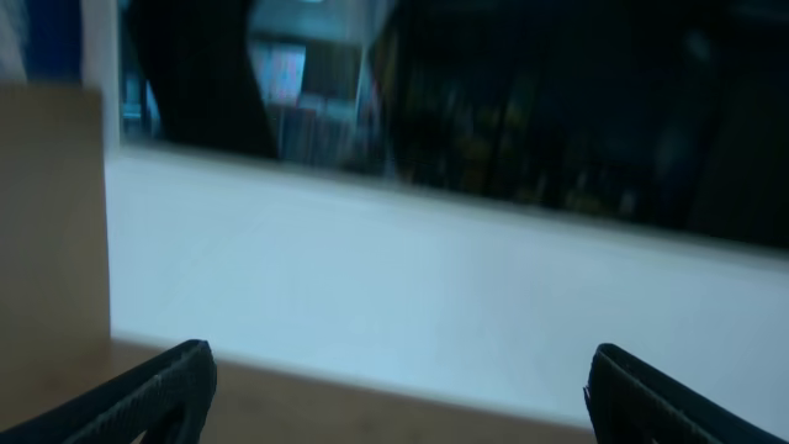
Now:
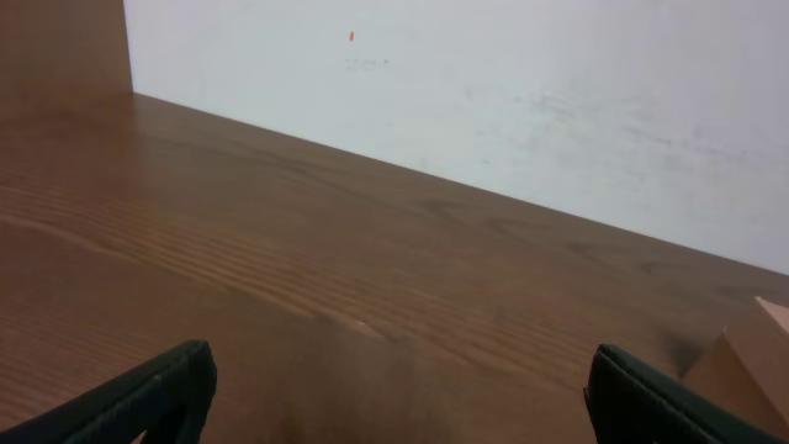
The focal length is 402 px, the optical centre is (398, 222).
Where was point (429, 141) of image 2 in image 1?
[357, 360]
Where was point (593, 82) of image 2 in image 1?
[469, 316]
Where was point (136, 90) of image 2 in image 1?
[113, 335]
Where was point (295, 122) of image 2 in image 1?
[248, 352]
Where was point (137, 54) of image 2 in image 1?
[115, 310]
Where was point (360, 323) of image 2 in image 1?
out of view
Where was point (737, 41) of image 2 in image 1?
[556, 287]
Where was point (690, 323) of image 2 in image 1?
out of view
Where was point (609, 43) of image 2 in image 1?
[474, 292]
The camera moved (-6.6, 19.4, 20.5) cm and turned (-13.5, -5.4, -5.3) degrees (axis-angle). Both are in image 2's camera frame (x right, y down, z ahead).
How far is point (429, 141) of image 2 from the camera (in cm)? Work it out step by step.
Match in image 1: (357, 360)
Lens distortion: small
Corrected for the turn = (357, 360) rotated by (13.5, 5.4, 5.3) degrees = (389, 258)
Shift in y = 258 - 141 = 117 px
Pixels from centre = 258 - 222 = 36 px
Depth = (focal length * move down - pixels from centre * move ahead) / shift = (402 * 19.4 - 36 * 20.5) / 117 = (7798.8 - 738) / 117 = 7060.8 / 117 = 60.3 cm
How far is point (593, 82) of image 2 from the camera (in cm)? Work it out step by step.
Match in image 1: (469, 316)
Lens distortion: small
Corrected for the turn = (469, 316) rotated by (13.5, 5.4, 5.3) degrees = (502, 228)
Shift in y = 228 - 82 = 146 px
Pixels from centre = 228 - 222 = 6 px
Depth = (focal length * move down - pixels from centre * move ahead) / shift = (402 * 19.4 - 6 * 20.5) / 146 = (7798.8 - 123) / 146 = 7675.8 / 146 = 52.6 cm
